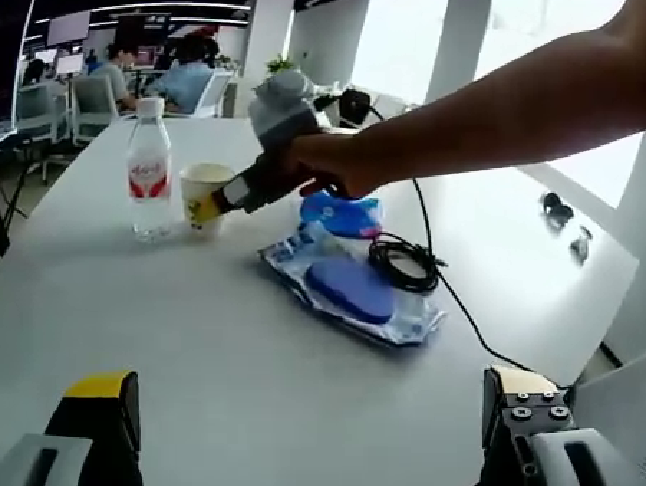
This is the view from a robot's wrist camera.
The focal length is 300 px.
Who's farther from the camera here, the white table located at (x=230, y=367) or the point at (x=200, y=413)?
white table located at (x=230, y=367)

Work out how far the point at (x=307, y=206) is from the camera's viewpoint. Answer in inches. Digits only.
18.2

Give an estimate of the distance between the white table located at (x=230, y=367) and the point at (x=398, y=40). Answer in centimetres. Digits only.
432.9

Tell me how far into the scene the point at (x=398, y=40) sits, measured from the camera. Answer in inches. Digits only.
131.4

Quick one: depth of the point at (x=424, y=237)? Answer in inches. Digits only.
20.2

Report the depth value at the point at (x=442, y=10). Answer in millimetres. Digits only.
2572

